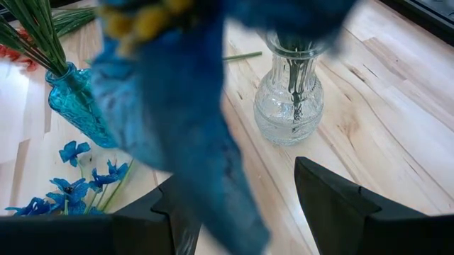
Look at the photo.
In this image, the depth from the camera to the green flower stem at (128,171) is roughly 0.285 m.
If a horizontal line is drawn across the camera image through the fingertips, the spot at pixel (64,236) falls below it.
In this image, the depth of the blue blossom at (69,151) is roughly 0.279 m.
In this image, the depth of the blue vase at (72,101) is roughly 0.247 m.
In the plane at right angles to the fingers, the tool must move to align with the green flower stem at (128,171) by 0.139 m left and 0.095 m down.
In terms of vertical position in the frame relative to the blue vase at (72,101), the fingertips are further down.
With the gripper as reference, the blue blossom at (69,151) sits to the left.
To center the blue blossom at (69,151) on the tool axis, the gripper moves 0.209 m left and 0.070 m down.
